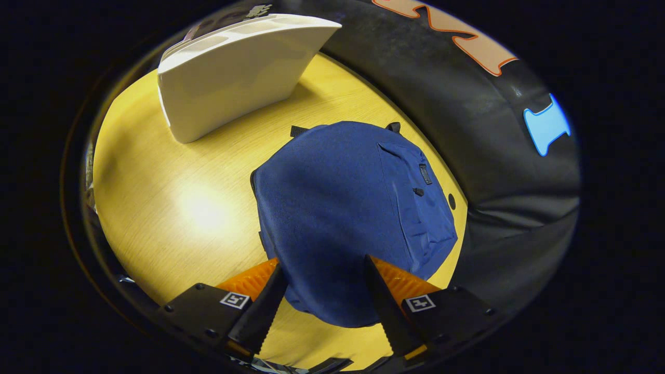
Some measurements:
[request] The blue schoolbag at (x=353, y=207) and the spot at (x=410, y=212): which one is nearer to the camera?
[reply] Comparing the blue schoolbag at (x=353, y=207) and the spot at (x=410, y=212), the smaller distance from the camera belongs to the blue schoolbag at (x=353, y=207).
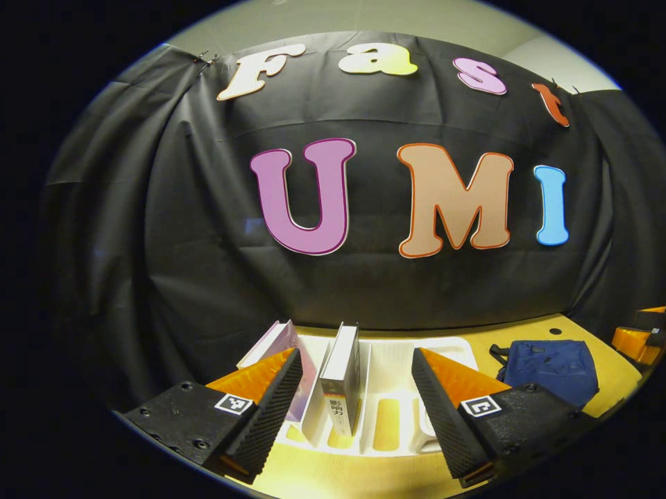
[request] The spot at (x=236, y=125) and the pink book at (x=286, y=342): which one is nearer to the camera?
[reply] Comparing the spot at (x=236, y=125) and the pink book at (x=286, y=342), the smaller distance from the camera belongs to the pink book at (x=286, y=342).
